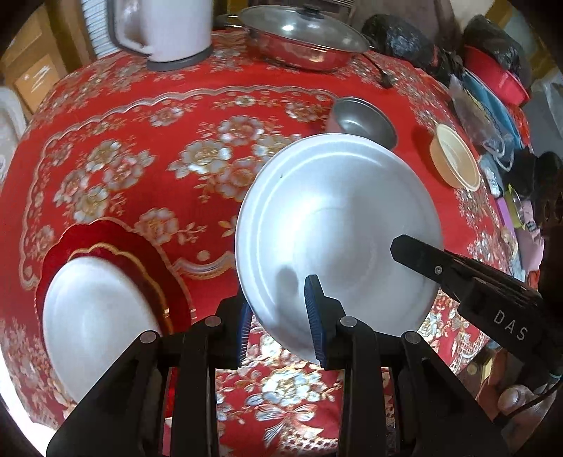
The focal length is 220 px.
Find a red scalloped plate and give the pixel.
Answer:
(116, 242)

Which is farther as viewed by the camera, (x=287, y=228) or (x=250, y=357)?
(x=250, y=357)

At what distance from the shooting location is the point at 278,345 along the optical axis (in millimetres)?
194

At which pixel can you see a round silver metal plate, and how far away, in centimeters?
[337,225], 14.2 centimeters

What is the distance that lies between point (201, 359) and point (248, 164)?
8.73 inches

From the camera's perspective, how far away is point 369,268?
140mm

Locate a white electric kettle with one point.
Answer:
(165, 31)

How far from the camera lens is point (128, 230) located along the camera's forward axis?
15.4cm

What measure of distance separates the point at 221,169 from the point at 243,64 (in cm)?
24.3

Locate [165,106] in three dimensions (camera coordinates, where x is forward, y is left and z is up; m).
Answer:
(0.251, 0.168, 0.184)

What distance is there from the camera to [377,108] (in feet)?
0.85

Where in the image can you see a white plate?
[92, 316]

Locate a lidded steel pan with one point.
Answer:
[302,35]

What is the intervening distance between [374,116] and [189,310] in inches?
13.27

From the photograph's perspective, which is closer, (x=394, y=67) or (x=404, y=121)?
(x=404, y=121)

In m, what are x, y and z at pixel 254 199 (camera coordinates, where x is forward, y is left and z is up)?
(0.103, 0.012, 0.015)

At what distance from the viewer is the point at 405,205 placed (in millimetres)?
129

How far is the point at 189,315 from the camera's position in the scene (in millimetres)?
148

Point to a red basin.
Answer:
[493,73]

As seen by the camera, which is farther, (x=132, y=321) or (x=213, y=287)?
(x=213, y=287)

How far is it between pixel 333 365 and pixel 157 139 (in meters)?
0.29

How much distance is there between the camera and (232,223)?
221 millimetres

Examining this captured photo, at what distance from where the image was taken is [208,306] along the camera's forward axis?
0.19 m
